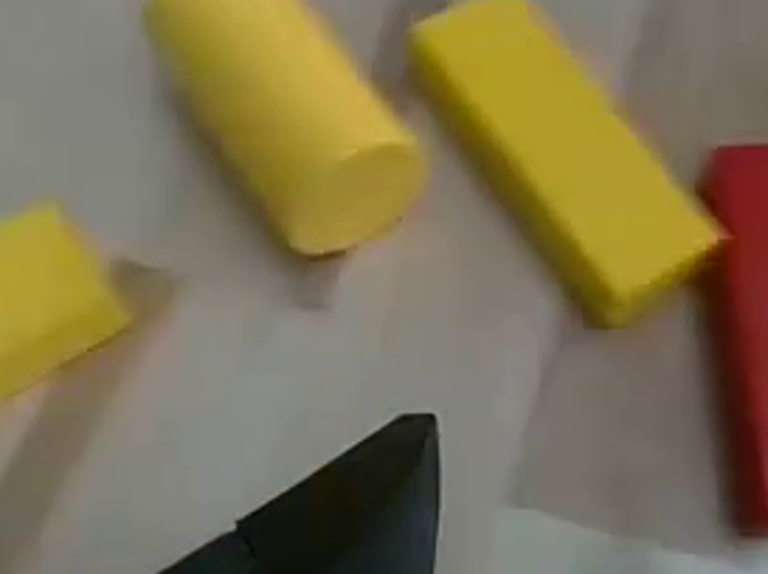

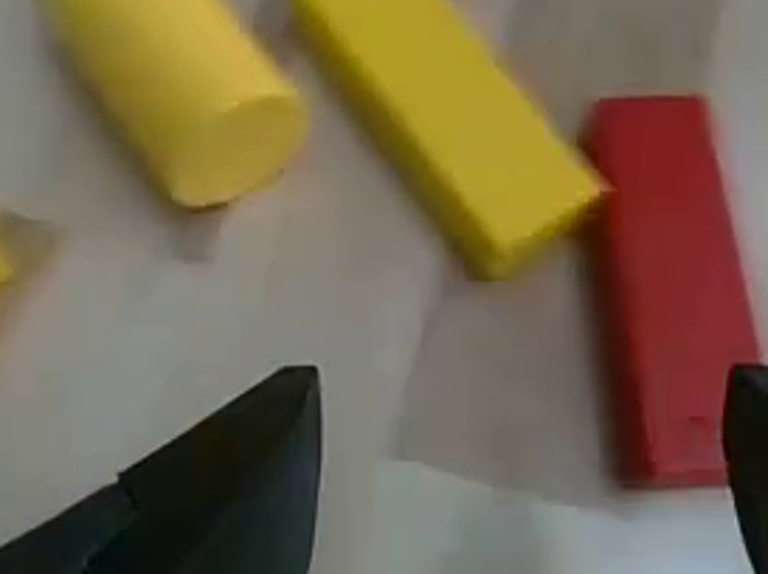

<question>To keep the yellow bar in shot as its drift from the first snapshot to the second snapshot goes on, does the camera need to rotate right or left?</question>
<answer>left</answer>
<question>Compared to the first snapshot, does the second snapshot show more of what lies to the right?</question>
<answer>yes</answer>
